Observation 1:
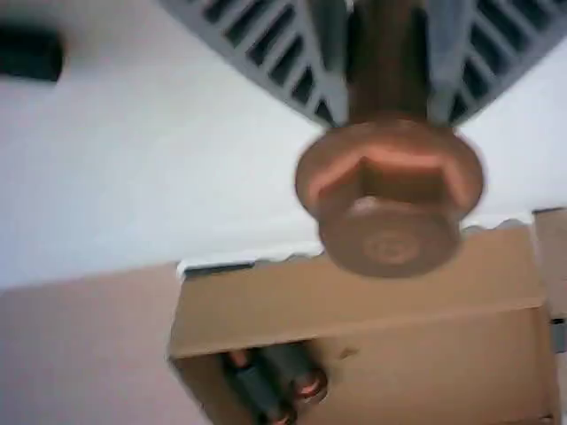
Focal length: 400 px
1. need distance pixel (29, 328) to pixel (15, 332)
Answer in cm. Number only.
1.0
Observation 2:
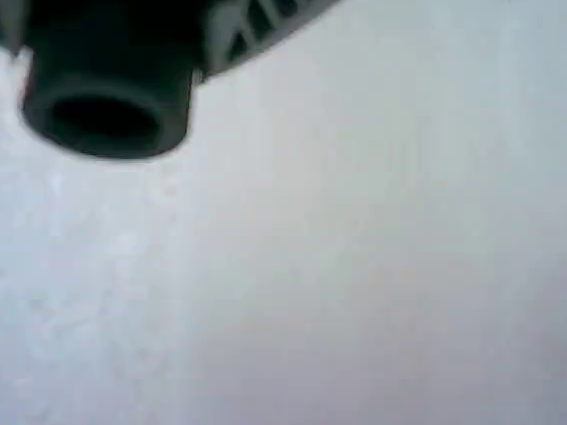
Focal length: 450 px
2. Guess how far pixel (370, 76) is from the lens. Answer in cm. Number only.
22.3
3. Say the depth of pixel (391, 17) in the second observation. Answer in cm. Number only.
21.8
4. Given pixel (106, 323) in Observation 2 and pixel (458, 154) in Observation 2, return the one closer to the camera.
pixel (458, 154) in Observation 2
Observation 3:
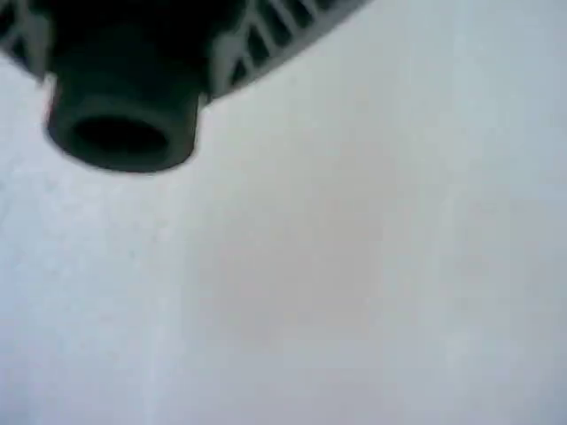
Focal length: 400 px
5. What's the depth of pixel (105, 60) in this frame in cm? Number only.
7.2
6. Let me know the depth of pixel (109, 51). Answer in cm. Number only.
7.2
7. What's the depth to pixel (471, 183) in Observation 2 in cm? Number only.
22.4
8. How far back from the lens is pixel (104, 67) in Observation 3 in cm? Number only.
7.2
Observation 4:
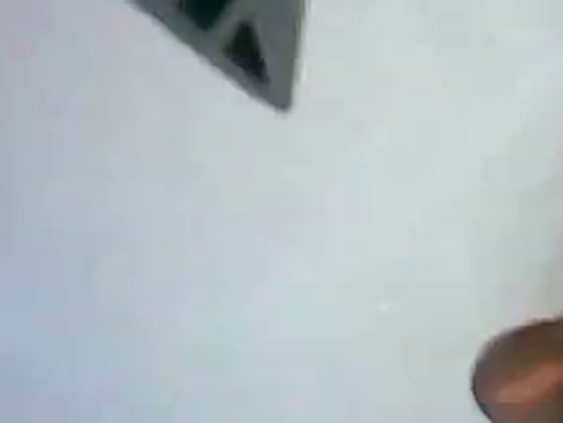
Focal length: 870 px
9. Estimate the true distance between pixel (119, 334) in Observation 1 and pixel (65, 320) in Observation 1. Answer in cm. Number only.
3.7
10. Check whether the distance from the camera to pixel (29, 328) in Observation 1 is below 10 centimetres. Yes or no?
No.
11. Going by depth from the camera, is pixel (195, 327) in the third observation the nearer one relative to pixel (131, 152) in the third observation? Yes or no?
No.
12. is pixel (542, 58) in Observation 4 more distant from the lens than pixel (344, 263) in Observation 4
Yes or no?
No.
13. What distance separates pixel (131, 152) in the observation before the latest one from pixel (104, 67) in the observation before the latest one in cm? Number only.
2.1
